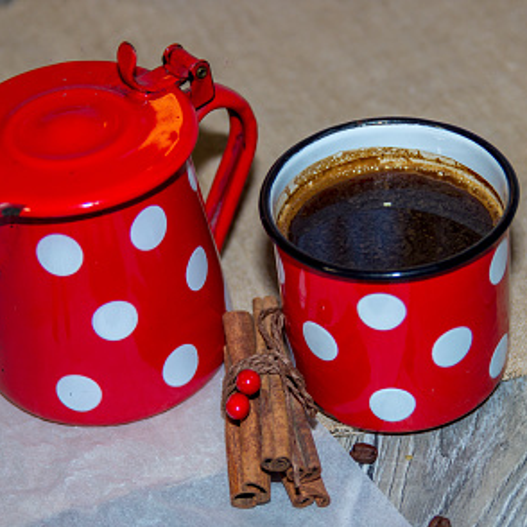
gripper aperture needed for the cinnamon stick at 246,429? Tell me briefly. The width of the cinnamon stick at 246,429 is 0.5 inches.
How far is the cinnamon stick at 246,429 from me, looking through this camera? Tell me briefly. The distance between the lens and the cinnamon stick at 246,429 is 21.9 inches.
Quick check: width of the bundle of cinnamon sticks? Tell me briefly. To grasp the bundle of cinnamon sticks, the gripper must open about 1.1 inches.
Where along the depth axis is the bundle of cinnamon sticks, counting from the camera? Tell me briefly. The distance from the camera to the bundle of cinnamon sticks is 21.8 inches.
